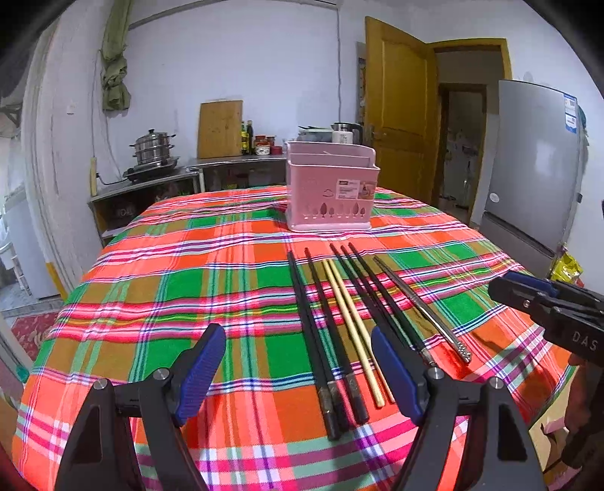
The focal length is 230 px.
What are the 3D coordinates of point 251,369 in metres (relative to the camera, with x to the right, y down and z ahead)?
(-0.036, 0.080, 0.161)

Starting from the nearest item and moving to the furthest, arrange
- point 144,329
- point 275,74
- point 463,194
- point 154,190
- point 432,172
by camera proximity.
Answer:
point 144,329 < point 154,190 < point 275,74 < point 432,172 < point 463,194

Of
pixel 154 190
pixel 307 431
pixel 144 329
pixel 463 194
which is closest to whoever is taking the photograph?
pixel 307 431

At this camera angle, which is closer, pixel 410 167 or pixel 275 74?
pixel 275 74

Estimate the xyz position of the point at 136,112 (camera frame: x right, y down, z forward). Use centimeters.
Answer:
(-119.7, -111.5, 110.4)

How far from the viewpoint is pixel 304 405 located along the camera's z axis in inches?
5.39

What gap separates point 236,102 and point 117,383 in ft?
5.798

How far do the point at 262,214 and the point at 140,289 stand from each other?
256 millimetres

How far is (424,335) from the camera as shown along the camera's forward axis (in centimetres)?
18.7

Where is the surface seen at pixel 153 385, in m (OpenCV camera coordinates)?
(-0.052, 0.042, 0.061)

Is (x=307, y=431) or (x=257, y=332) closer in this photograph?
(x=307, y=431)

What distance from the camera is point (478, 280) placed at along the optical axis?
0.259 metres

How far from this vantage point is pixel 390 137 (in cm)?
150.6

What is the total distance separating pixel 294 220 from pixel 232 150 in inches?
55.69

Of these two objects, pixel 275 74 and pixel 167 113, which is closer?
pixel 167 113

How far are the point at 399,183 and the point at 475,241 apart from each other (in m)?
1.617

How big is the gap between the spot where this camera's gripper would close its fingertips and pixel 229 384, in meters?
0.076

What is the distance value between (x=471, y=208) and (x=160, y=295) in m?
3.409

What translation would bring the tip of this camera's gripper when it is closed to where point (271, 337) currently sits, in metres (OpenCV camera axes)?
(-0.024, 0.027, 0.060)

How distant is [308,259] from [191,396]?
0.243m

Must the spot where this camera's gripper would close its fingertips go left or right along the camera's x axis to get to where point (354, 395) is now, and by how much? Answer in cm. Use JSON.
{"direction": "right", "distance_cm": 3.9}

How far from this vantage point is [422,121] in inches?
59.73

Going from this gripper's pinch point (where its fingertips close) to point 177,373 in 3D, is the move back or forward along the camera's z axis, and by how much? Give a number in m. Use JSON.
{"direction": "back", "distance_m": 0.059}

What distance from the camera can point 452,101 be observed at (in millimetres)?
2301

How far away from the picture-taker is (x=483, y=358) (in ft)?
0.503

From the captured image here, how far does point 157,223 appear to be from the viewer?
15.74 inches

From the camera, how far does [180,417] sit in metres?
0.056
